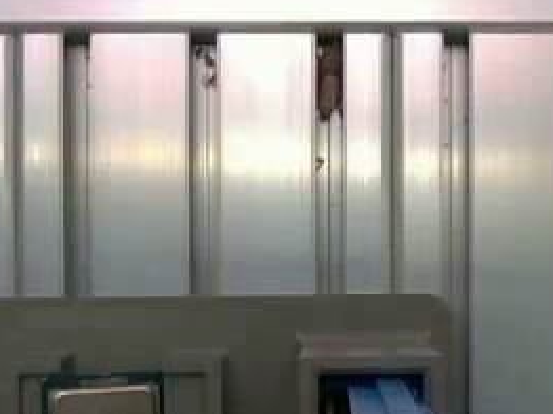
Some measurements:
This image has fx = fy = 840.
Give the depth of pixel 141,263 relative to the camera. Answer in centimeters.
I'd estimate 26.9 cm.
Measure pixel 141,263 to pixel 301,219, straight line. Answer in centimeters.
Roughly 5.3 cm in a straight line.
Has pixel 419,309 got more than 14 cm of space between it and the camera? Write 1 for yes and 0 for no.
1
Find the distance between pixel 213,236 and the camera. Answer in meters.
Roughly 0.270 m.
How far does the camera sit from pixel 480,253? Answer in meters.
I'd say 0.263 m.
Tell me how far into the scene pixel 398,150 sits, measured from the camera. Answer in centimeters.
26.7 cm.
